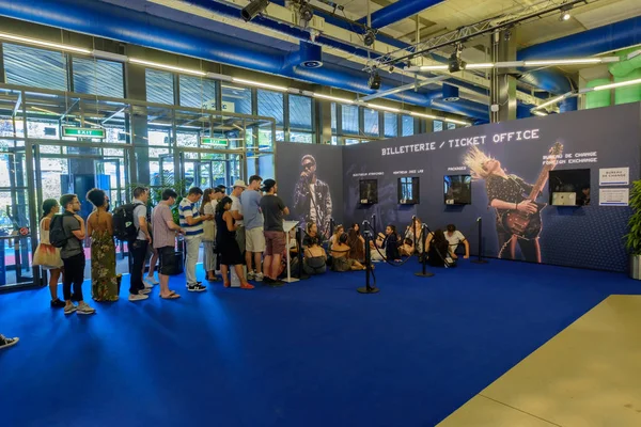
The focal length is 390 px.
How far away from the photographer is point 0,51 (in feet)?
25.5

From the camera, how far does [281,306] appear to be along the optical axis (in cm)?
491

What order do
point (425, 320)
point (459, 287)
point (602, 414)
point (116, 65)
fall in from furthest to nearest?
point (116, 65) > point (459, 287) > point (425, 320) > point (602, 414)

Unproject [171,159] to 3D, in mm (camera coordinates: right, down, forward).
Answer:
(-3190, -1155, 8336)

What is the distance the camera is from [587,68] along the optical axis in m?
12.4

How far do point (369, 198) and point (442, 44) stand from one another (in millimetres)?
4159

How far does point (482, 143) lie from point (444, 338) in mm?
5563

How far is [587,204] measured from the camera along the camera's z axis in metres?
6.75

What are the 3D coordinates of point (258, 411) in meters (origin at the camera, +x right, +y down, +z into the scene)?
(-0.42, 1.32, 2.60)

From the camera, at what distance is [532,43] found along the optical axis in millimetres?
10977

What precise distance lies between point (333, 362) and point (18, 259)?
5631 mm

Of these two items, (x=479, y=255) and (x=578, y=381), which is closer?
(x=578, y=381)

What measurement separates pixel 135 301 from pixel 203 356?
7.76 ft

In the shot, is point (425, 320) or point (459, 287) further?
point (459, 287)

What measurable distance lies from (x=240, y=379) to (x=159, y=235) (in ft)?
9.34

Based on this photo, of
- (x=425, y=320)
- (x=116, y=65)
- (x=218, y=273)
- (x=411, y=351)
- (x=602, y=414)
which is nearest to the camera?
(x=602, y=414)

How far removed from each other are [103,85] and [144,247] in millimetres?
5580

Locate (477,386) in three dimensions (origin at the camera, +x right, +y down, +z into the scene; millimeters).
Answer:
(1140, 1264, 2836)

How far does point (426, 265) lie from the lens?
7.59m

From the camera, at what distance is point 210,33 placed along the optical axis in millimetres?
7789

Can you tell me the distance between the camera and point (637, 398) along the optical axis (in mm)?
2379

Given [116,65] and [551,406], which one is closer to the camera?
[551,406]

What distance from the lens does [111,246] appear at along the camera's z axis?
5191 mm
